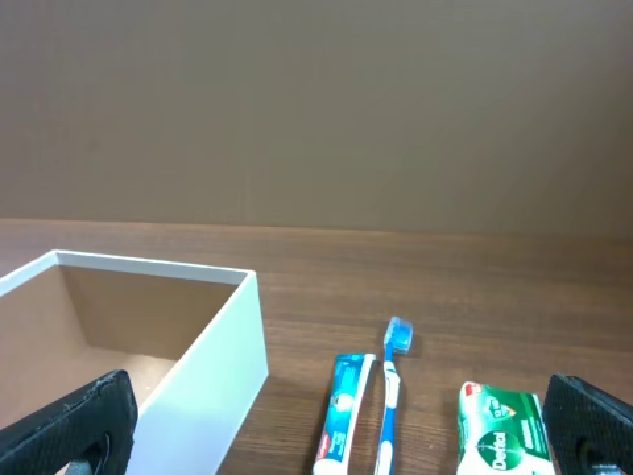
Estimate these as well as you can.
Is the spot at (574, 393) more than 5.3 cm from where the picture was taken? yes
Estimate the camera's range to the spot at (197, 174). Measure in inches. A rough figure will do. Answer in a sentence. The distance between the lens and the spot at (197, 174) is 25 in.
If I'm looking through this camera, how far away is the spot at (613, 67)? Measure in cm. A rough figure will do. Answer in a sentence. From where the picture was taken, the spot at (613, 67) is about 48 cm away.
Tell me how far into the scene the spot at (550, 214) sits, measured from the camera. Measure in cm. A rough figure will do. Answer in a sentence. The z-distance from the camera to the spot at (550, 214) is 57 cm.
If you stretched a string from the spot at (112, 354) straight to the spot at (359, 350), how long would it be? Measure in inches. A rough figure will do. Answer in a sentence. distance from the spot at (112, 354) to the spot at (359, 350) is roughly 9 in
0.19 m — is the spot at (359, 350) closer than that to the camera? no
